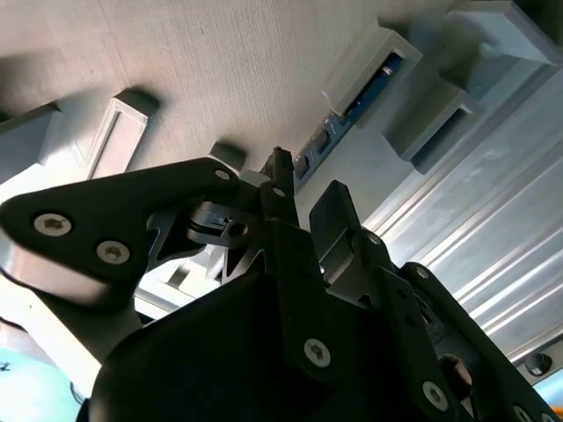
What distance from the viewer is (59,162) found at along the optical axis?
177 millimetres

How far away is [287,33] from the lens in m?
0.145

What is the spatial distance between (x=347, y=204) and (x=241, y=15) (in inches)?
3.46

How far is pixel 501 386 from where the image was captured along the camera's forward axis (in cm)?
8.4

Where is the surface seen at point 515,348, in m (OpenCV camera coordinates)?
(0.174, 0.104, 0.256)

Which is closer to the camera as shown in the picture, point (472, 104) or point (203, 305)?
point (203, 305)

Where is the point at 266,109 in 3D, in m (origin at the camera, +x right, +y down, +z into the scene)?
(-0.006, -0.046, 0.161)

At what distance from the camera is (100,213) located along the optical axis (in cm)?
8.0

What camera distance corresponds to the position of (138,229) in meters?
0.081

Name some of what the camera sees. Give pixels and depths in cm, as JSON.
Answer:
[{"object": "stick", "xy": [352, 110], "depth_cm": 13.9}]

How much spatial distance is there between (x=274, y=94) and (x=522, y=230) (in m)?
0.165

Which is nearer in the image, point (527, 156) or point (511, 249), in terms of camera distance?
point (527, 156)

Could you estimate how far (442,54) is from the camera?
148 millimetres

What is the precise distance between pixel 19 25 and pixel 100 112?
0.044m

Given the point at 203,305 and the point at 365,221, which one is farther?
the point at 365,221

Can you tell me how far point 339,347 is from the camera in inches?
2.77

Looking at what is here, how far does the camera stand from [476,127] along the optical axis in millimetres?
169

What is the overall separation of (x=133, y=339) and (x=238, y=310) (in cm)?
2.2
